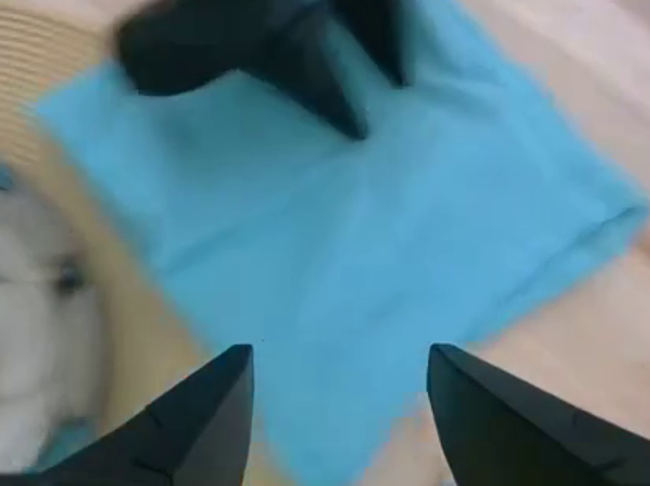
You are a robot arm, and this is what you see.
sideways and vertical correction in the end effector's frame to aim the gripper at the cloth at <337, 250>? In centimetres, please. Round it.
right 1 centimetre / down 2 centimetres

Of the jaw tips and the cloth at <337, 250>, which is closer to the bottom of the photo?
the jaw tips

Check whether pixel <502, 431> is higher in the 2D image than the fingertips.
no

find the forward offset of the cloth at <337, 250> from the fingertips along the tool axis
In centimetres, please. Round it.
approx. 14 centimetres

